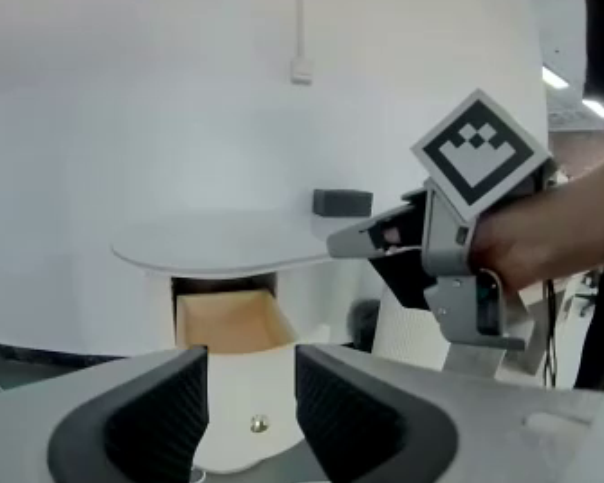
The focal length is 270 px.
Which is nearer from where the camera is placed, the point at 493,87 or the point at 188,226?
the point at 188,226

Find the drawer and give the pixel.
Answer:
(224, 321)

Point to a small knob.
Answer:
(258, 424)

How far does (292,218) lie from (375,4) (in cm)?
168.7

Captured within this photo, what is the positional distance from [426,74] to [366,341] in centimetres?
205.0

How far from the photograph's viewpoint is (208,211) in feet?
5.083

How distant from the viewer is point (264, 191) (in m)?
1.642

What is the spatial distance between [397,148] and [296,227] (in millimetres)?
1087

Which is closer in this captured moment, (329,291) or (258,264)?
(258,264)

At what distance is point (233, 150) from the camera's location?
151.5 cm

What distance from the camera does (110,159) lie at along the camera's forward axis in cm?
126.2

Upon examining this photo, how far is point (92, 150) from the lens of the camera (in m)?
1.210

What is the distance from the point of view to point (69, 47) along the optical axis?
3.259 feet

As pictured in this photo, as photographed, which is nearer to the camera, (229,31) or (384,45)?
(229,31)

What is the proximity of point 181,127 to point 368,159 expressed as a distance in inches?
49.15

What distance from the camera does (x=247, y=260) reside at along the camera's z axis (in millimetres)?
851

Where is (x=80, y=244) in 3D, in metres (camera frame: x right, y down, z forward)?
(-1.302, 0.040, 1.292)

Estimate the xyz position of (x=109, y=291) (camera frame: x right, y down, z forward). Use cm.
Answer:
(-116.7, 33.0, 140.9)

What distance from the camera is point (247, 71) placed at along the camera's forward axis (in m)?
1.426
